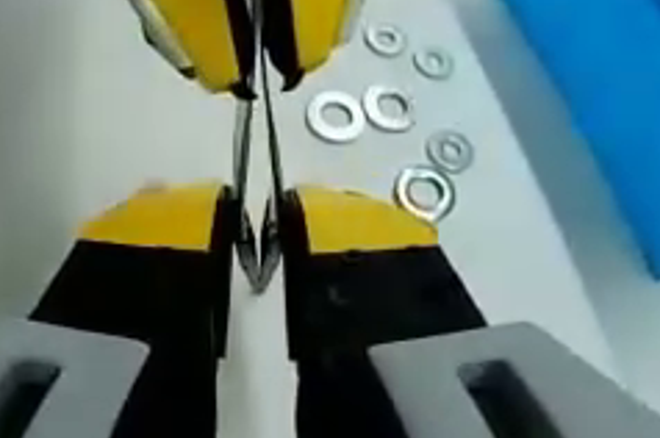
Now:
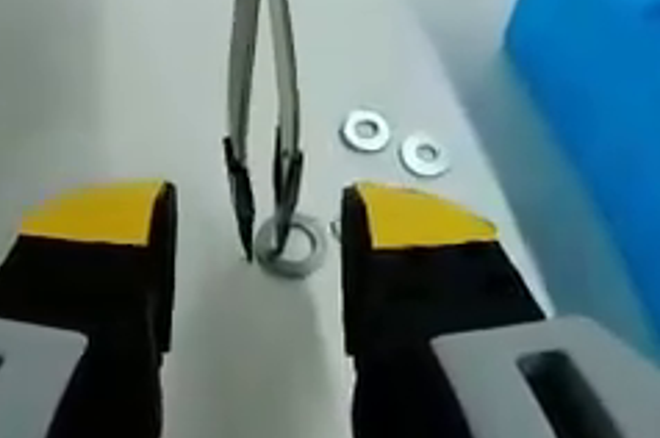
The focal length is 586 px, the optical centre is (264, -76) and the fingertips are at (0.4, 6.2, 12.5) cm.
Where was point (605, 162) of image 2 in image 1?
[584, 86]
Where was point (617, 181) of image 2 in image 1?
[593, 101]
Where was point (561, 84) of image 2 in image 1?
[546, 24]
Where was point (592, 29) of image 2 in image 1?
out of view
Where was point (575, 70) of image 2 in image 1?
[558, 14]
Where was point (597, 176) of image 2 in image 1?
[577, 95]
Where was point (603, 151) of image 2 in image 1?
[582, 77]
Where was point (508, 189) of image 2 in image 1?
[503, 99]
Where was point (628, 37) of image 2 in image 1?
out of view
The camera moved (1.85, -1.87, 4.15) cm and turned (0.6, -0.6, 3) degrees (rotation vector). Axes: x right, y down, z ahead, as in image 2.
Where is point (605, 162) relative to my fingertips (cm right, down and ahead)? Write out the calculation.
Match in image 1: (584, 86)
Lens distortion: too large to triangulate
Estimated depth ≈ 14.1 cm
Right of the camera ≈ 10.1 cm
Down from the camera ≈ 7.0 cm
From the fingertips = (right, down, depth) - fingertips = (10.1, 7.0, 14.1) - (0.4, 6.2, 12.5) = (9.7, 0.8, 1.6) cm
Would the fingertips close on that exact spot? no
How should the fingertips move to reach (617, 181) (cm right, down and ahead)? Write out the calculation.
Match in image 1: (593, 101)
Lens distortion: too large to triangulate
Estimated depth ≈ 13.5 cm
Right of the camera ≈ 10.2 cm
Down from the camera ≈ 7.4 cm
From the fingertips = (right, down, depth) - fingertips = (10.2, 7.4, 13.5) - (0.4, 6.2, 12.5) = (9.8, 1.2, 1.0) cm
Would the fingertips close on that exact spot? no
